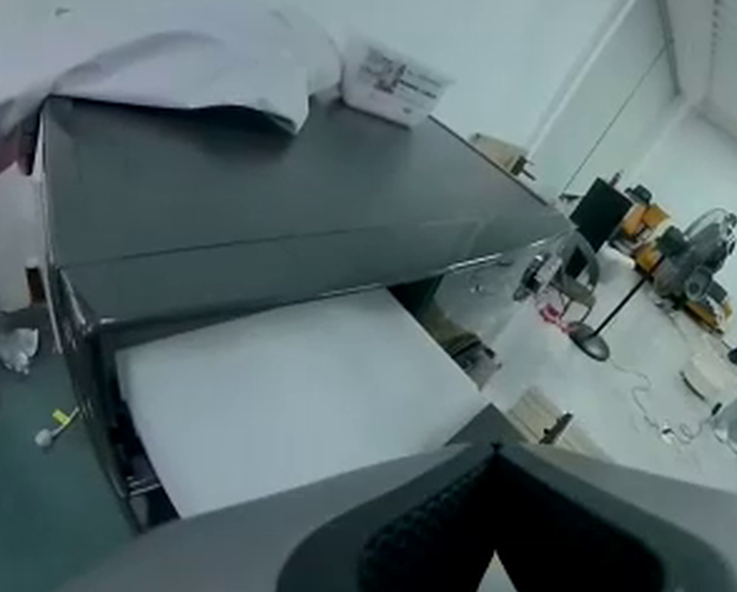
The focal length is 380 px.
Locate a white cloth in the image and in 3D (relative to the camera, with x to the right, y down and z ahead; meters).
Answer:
[171,74], at (-0.146, -0.148, 0.243)

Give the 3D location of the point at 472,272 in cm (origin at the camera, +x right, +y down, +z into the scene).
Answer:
(8.2, -1.9, 29.3)

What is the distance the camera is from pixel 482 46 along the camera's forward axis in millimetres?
1241

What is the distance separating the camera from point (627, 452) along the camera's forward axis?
183.9 centimetres

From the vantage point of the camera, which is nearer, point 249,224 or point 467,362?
point 249,224

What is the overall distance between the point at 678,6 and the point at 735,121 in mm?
2533

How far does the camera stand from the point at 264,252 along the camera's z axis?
0.199 metres

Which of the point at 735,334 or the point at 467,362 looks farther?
the point at 735,334

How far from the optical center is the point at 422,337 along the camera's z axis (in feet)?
0.835

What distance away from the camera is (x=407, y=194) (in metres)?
0.332

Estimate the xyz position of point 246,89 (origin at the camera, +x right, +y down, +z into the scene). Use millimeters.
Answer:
(-97, -149, 268)

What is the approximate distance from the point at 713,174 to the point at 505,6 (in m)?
4.663

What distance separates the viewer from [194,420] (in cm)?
16.5

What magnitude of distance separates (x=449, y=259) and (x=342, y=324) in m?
0.092

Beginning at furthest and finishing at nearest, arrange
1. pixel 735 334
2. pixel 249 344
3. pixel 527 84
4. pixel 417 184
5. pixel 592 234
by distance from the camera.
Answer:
pixel 735 334 > pixel 592 234 > pixel 527 84 > pixel 417 184 > pixel 249 344

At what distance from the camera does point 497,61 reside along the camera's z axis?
1351 millimetres

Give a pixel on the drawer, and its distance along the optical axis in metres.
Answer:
(284, 400), 0.188 metres

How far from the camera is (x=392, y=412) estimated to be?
0.670 feet

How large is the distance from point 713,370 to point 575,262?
2.157 metres
